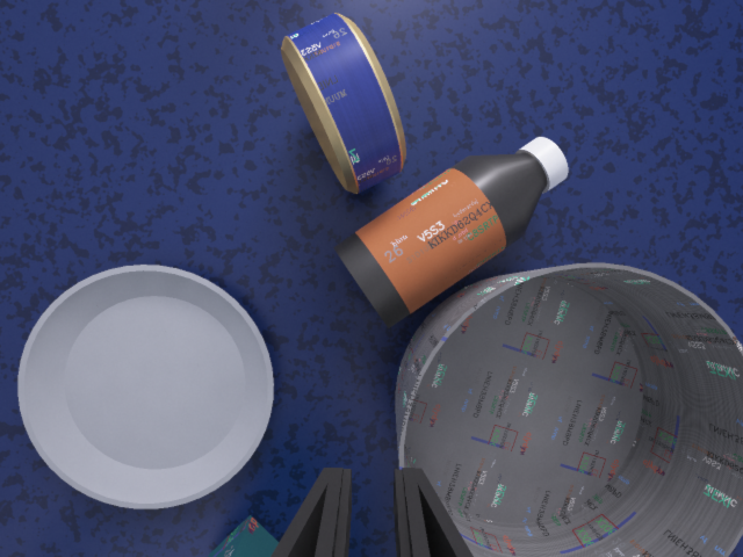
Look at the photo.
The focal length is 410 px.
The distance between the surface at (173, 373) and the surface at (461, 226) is 7.9 inches.
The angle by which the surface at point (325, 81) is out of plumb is 88 degrees.
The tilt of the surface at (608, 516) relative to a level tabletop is 84 degrees.
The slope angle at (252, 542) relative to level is 90 degrees.
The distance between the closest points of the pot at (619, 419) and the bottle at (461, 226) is 0.3 inches.
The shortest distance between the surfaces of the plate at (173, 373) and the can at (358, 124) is 3.8 inches.
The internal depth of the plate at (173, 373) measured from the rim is 0.4 inches.
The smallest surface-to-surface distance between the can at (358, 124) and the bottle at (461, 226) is 0.6 inches.
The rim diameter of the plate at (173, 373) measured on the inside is 5.7 inches.
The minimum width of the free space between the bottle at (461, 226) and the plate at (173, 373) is 2.6 inches.
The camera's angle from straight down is 4 degrees.
